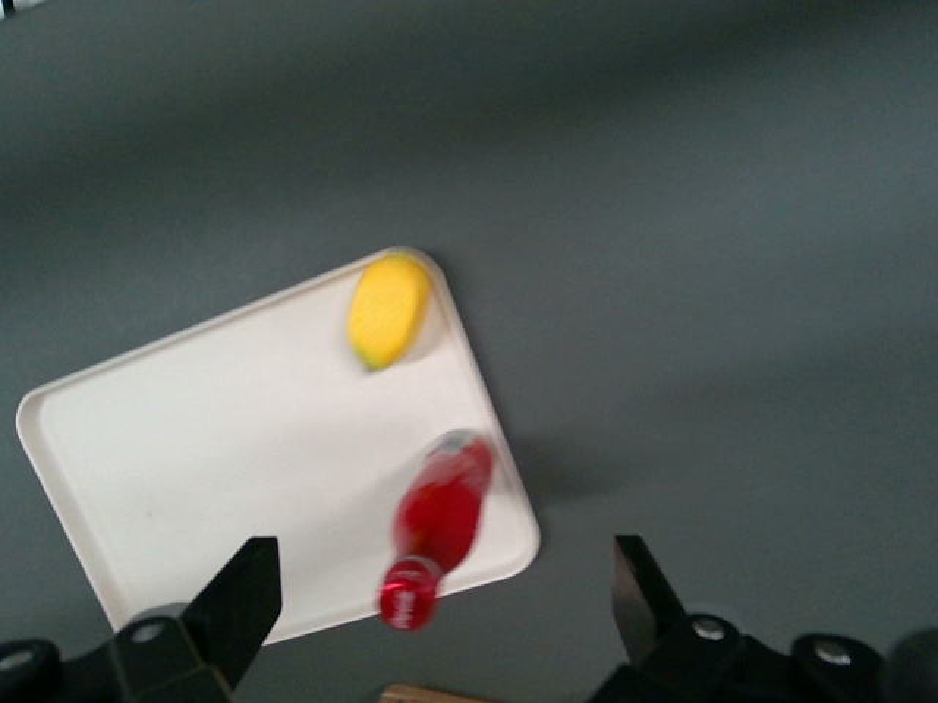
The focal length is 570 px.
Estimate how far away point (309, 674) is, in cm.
48.6
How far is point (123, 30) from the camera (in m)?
0.407
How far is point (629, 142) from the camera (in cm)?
38.9
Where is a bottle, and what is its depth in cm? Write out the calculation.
Pixel: (441, 506)
Edges: (396, 511), (469, 547)
Apparent size = sqrt((469 - 396)^2 + (547 - 511)^2) = 81 px
True size ≈ 4.7 cm
Depth = focal length * true size / apparent size = 570 * 4.7 / 81 = 33.1 cm
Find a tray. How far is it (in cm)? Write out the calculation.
Pixel: (242, 425)
Edges: (216, 318), (338, 625)
Apparent size = sqrt((338 - 216)^2 + (625 - 318)^2) = 330 px
True size ≈ 27.2 cm
Depth = focal length * true size / apparent size = 570 * 27.2 / 330 = 47.0 cm
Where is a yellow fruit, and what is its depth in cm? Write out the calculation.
Pixel: (392, 292)
Edges: (368, 367), (406, 253)
Apparent size = sqrt((406 - 368)^2 + (367 - 253)^2) = 120 px
True size ≈ 8.3 cm
Depth = focal length * true size / apparent size = 570 * 8.3 / 120 = 39.4 cm
